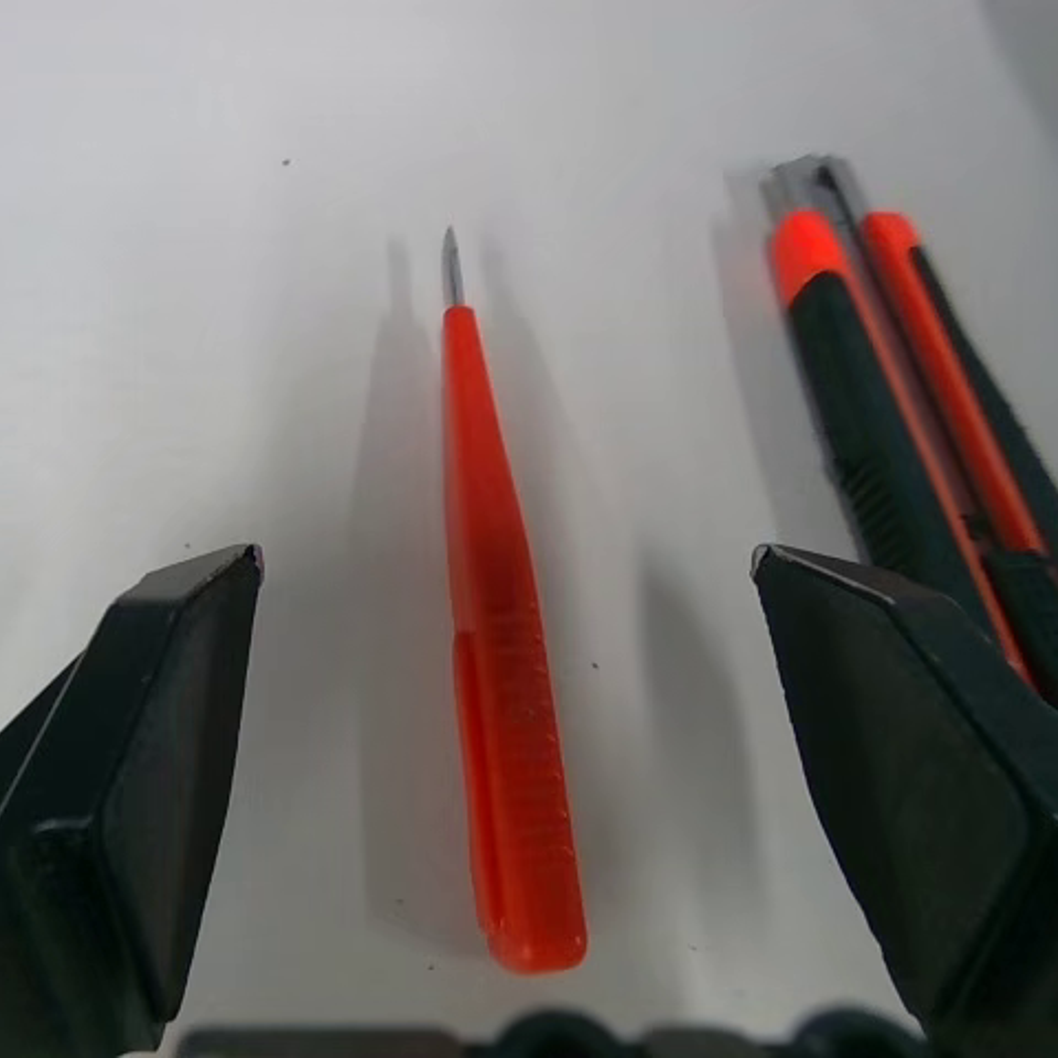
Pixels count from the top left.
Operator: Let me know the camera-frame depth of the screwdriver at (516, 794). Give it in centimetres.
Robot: 11.2
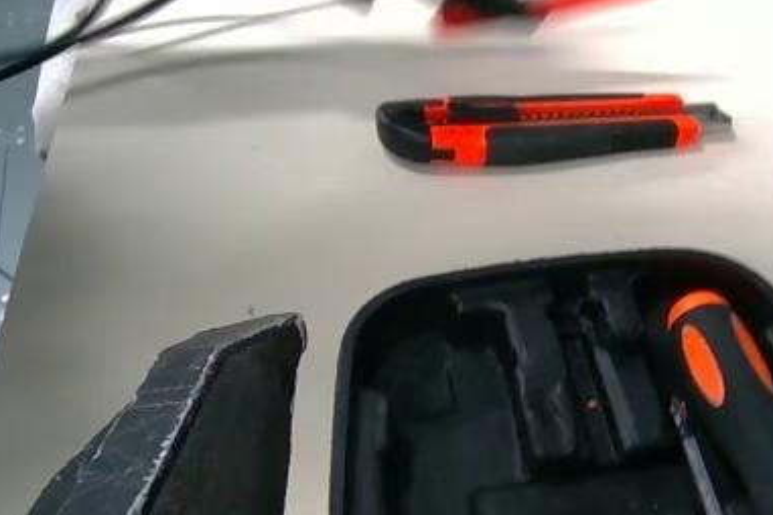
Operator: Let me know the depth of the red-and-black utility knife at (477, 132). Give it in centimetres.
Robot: 32.6
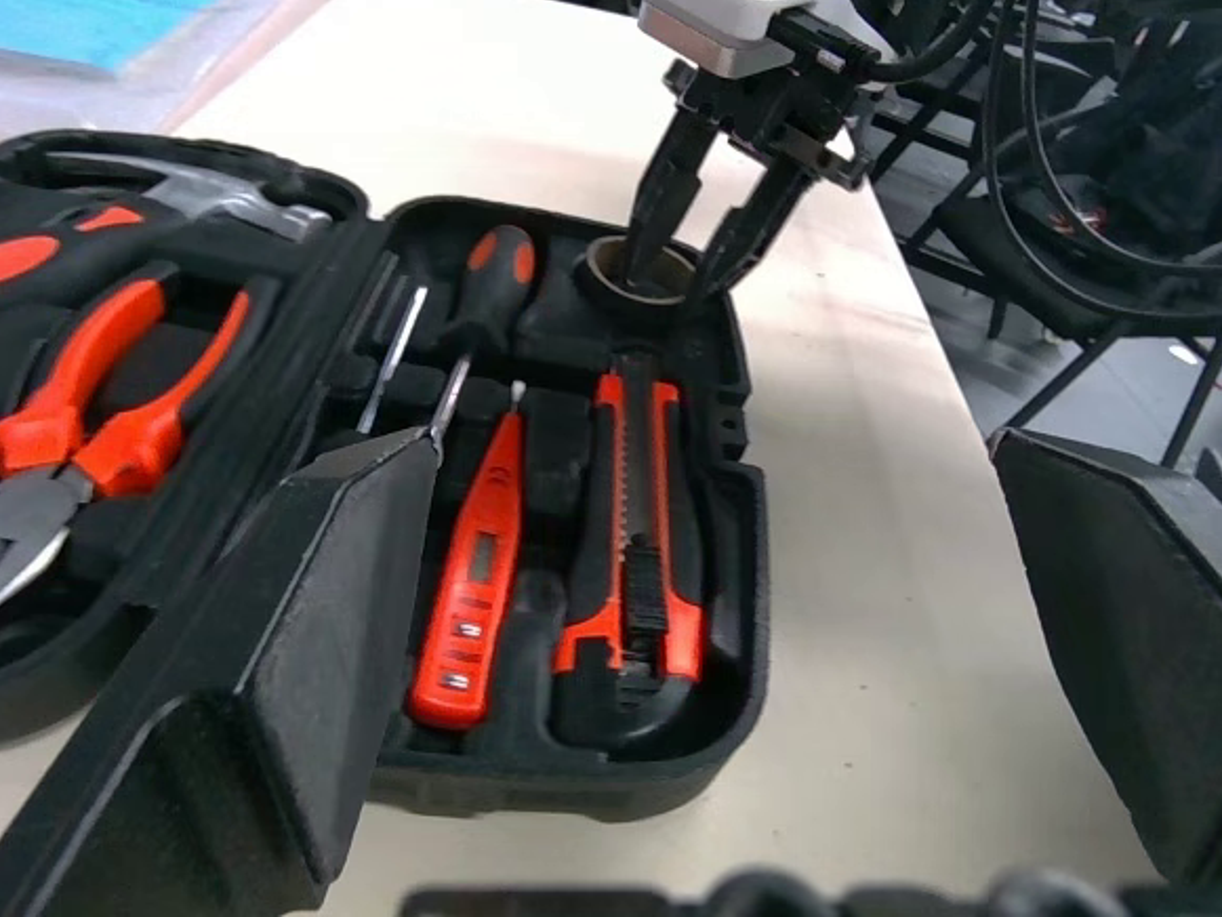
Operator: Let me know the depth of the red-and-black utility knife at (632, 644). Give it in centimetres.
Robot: 21.0
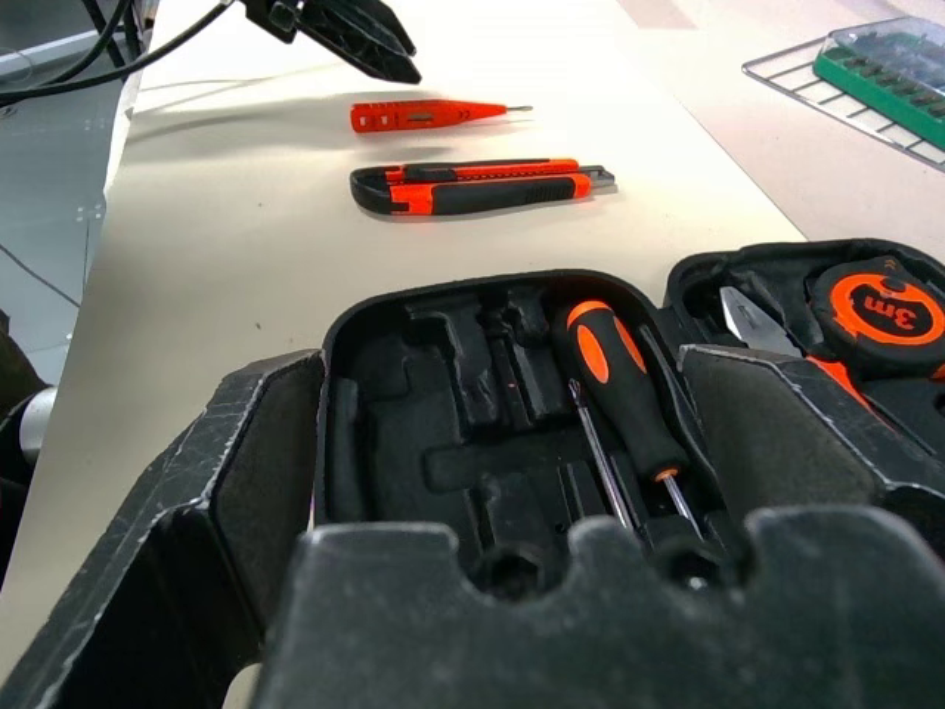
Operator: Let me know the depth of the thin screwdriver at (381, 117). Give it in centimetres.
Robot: 37.4
